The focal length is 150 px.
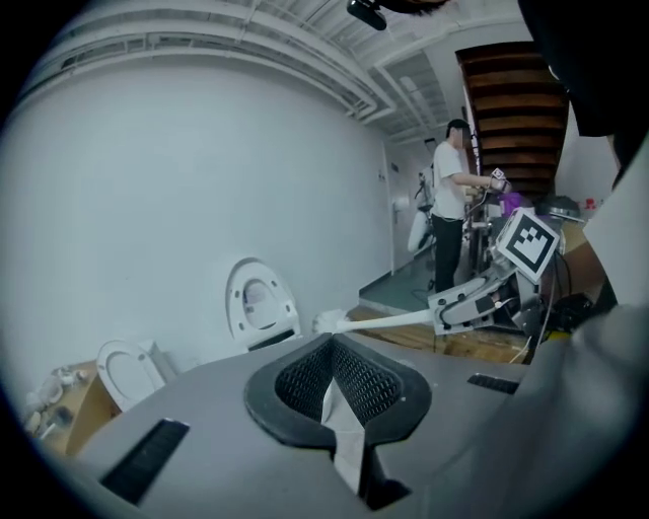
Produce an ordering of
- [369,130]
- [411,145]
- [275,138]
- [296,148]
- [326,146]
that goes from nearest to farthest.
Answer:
[275,138] → [296,148] → [326,146] → [369,130] → [411,145]

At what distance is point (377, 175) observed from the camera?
1936mm

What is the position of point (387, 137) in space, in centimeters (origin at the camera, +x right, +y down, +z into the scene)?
(103.2, -210.4, 215.8)

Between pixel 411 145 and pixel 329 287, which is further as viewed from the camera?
pixel 411 145

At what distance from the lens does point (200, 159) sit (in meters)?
0.669

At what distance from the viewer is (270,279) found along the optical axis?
938 mm

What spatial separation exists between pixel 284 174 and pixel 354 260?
1099 mm

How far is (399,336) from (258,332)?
111.4 cm

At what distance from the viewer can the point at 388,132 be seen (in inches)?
83.40

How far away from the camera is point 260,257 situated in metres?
0.992

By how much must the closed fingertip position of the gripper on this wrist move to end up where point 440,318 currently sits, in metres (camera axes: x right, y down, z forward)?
(0.151, 0.033, 0.072)

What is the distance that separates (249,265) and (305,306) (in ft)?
1.988

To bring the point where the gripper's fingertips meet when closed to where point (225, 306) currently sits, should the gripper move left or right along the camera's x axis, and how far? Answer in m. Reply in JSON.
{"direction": "left", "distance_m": 0.573}

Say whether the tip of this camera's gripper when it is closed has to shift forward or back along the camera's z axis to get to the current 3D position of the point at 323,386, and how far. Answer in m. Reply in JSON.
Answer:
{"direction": "back", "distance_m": 0.022}

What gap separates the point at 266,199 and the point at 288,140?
55.3 cm

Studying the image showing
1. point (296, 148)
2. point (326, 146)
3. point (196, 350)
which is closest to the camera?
point (196, 350)

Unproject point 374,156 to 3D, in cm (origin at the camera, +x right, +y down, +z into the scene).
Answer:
(64.9, -142.9, 187.5)

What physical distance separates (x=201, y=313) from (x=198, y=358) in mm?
322

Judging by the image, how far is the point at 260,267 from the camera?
36.82 inches

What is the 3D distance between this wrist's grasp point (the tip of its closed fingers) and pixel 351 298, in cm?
166.2

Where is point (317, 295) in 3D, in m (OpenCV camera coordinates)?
(-0.094, 0.336, 1.359)

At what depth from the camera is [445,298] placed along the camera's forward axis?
187 millimetres

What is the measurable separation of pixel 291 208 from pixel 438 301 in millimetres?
1123

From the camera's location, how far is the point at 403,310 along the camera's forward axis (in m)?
1.421

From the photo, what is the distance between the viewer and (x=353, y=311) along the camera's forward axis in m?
1.678

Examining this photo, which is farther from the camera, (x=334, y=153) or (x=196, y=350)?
(x=334, y=153)

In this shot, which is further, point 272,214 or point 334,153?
point 334,153
